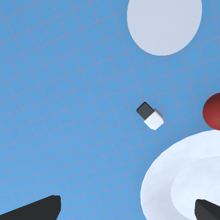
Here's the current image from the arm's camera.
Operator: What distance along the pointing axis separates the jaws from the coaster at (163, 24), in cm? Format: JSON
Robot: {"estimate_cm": 13.7}
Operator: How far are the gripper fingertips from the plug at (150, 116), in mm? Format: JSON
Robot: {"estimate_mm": 165}
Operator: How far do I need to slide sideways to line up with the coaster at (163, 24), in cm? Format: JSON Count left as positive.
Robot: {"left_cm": -4.1}
